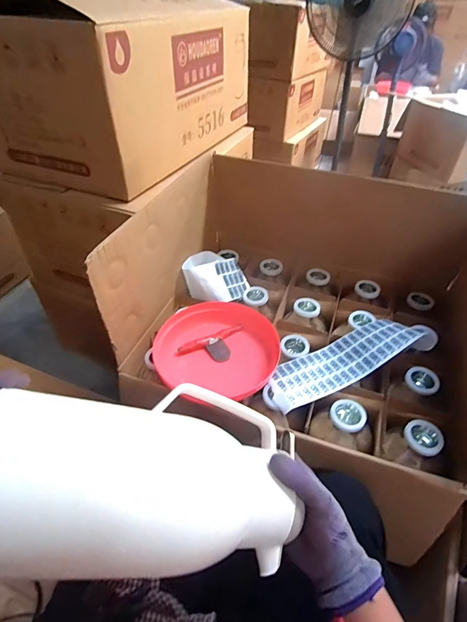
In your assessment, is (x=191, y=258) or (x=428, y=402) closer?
(x=428, y=402)

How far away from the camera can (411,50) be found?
6.258 feet

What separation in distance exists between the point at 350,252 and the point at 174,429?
679 millimetres

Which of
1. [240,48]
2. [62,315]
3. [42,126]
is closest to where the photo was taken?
[42,126]

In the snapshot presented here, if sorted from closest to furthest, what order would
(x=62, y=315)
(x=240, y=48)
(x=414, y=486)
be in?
(x=414, y=486) → (x=240, y=48) → (x=62, y=315)

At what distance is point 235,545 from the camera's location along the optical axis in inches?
12.63

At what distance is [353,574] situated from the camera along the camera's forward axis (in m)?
0.329

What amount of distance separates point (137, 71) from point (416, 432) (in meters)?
0.862

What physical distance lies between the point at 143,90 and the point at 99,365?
0.954 m

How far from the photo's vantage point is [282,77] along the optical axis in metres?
1.939

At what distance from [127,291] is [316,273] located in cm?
47.7

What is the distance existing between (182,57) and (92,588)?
1031mm

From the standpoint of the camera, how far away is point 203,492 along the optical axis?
0.332 metres

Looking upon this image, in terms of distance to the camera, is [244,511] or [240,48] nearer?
[244,511]

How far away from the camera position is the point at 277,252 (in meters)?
0.917

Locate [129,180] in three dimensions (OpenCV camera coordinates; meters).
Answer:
(-0.231, -0.290, 0.794)

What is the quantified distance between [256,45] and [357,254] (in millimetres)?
1573

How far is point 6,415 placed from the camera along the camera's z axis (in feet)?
0.888

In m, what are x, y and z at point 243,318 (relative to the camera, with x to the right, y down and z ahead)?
(0.022, 0.016, 0.732)

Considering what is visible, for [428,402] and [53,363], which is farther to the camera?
[53,363]

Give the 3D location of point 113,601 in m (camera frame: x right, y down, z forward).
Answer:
(-0.149, 0.362, 0.436)

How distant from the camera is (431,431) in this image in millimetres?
586

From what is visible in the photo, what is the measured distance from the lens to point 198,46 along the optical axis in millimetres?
883
